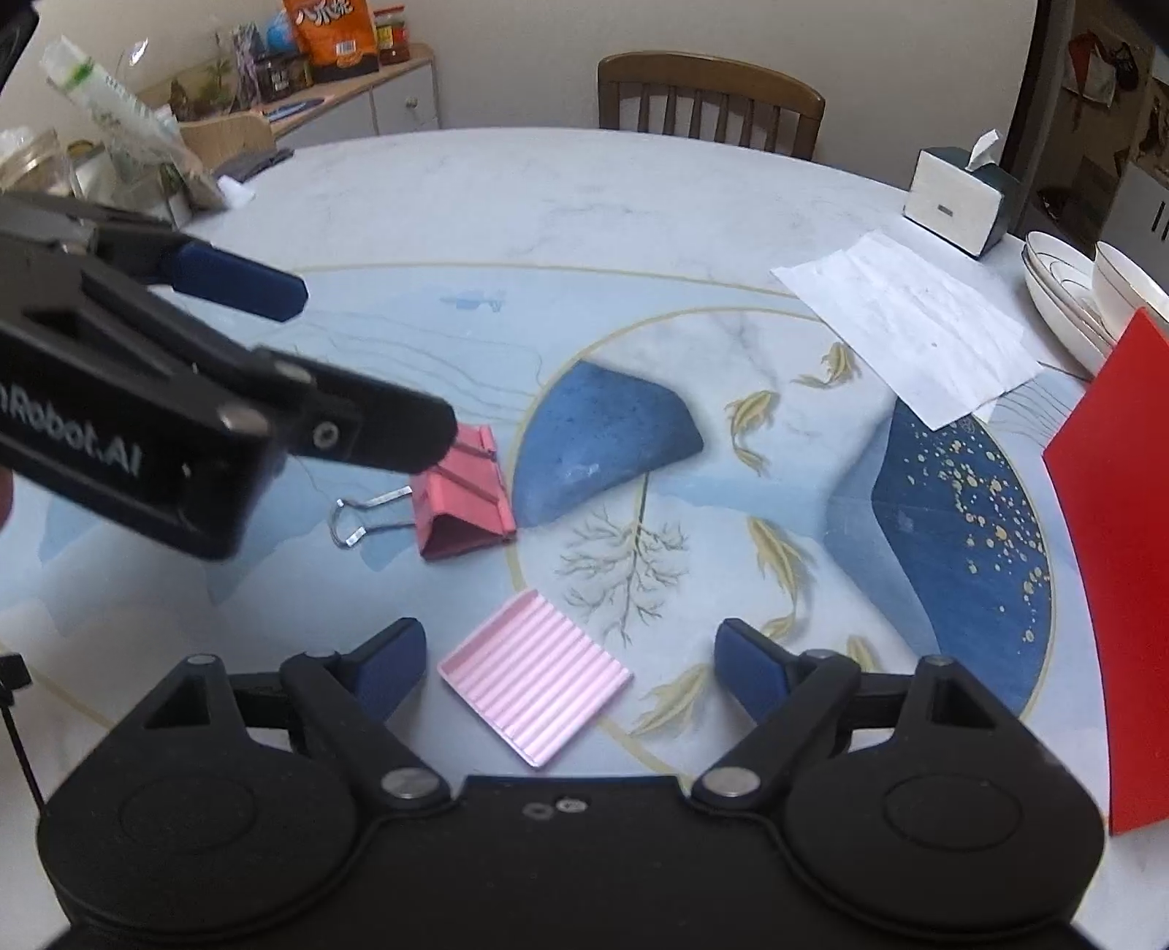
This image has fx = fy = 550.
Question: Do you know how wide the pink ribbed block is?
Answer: around 1.7 inches

